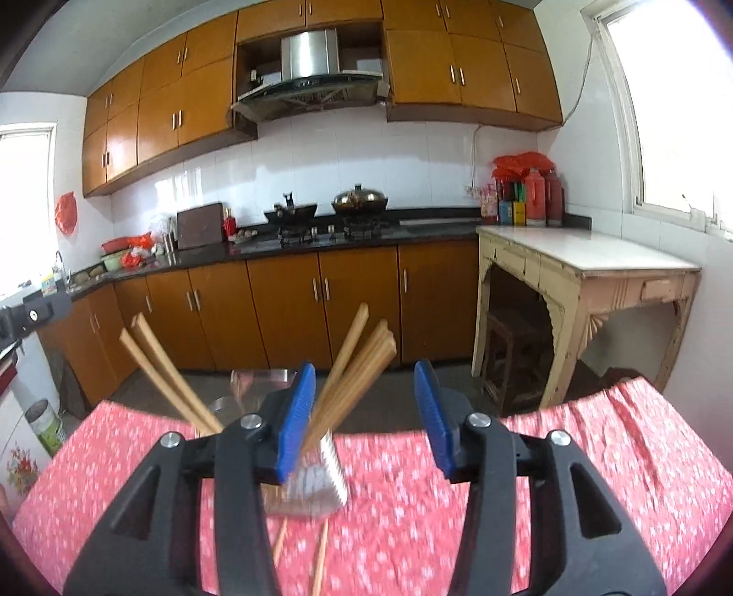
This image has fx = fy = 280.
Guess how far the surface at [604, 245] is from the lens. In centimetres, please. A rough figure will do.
roughly 76 cm

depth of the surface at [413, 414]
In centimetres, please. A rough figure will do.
roughly 122 cm

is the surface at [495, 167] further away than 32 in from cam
yes

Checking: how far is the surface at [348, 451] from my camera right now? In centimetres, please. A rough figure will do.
roughly 36 cm

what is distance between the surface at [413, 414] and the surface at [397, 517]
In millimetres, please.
roughly 1022 mm

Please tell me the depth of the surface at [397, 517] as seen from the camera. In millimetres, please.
roughly 252 mm

